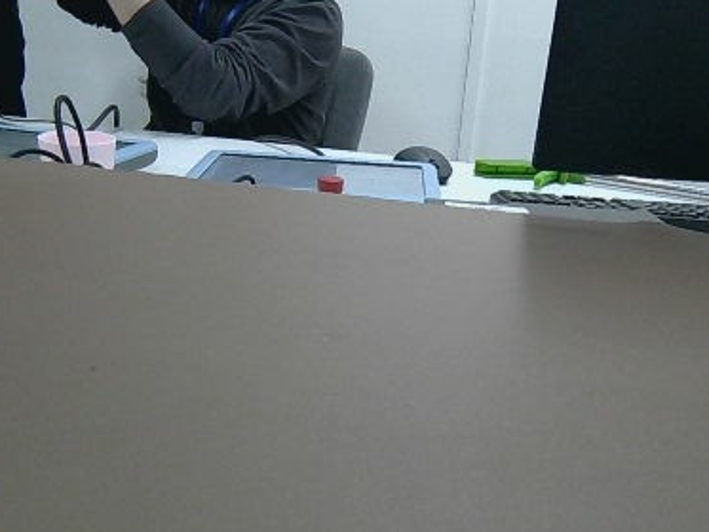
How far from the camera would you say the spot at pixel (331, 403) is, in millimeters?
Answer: About 362 mm from the camera.
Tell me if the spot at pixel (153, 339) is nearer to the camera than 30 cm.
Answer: nope
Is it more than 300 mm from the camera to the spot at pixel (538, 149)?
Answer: yep
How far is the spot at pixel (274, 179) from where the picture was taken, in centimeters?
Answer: Estimated at 102.5 cm.
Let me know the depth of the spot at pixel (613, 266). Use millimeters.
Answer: Looks like 563 mm.
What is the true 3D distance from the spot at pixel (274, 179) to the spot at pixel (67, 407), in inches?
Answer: Somewhere around 27.5 in.
